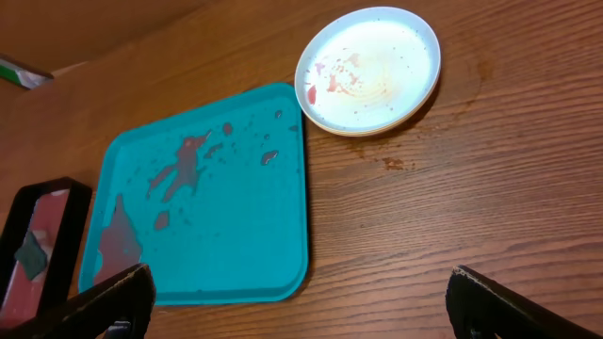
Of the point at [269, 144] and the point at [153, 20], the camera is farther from the point at [153, 20].
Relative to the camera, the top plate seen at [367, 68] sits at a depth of 40.5 centimetres.
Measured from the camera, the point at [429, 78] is 35.9 centimetres away.
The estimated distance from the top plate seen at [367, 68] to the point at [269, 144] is 17.0 centimetres.
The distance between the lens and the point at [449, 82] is 36.4 centimetres.
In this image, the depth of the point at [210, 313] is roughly 39.5 centimetres.
